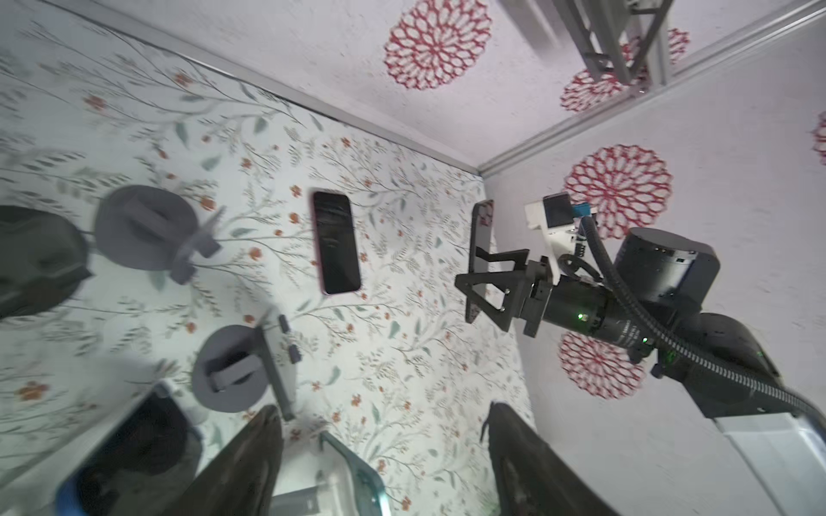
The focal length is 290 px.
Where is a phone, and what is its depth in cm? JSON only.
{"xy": [331, 205], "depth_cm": 44.1}
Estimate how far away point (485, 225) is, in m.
0.385
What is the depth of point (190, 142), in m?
0.338
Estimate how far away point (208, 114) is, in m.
0.359
